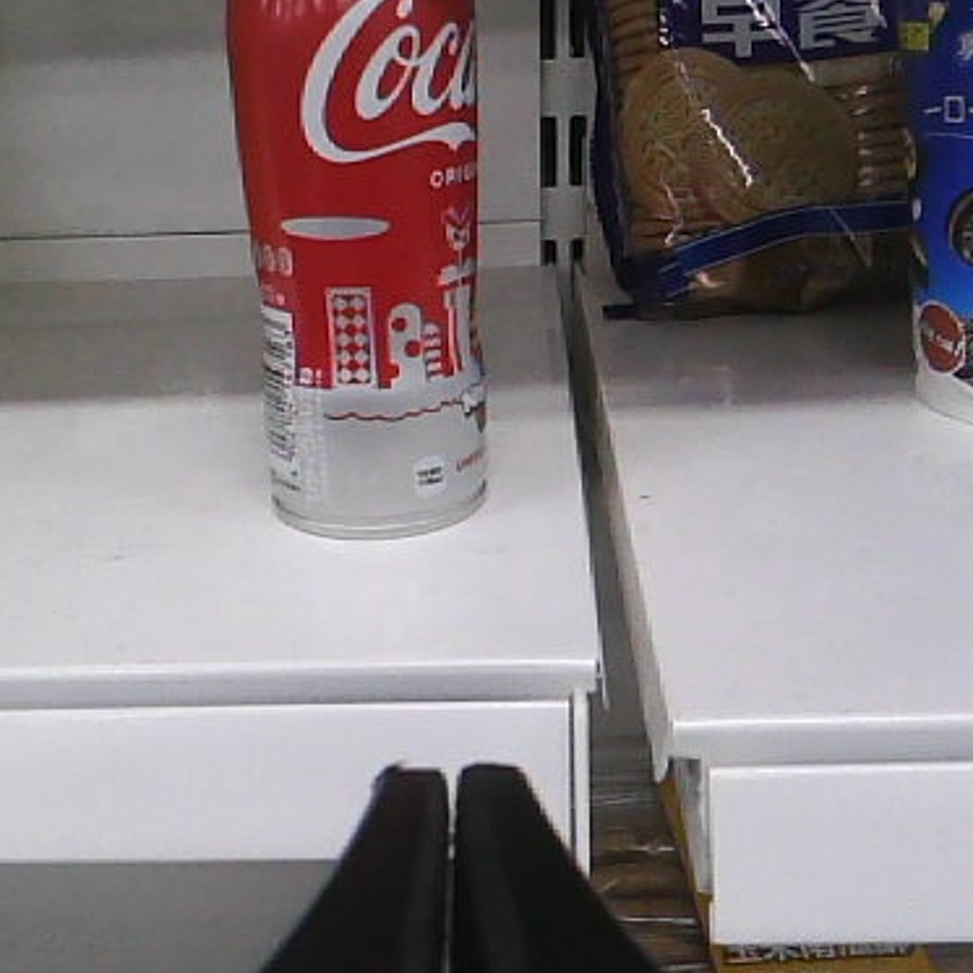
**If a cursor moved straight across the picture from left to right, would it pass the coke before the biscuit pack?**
yes

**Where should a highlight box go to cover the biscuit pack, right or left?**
right

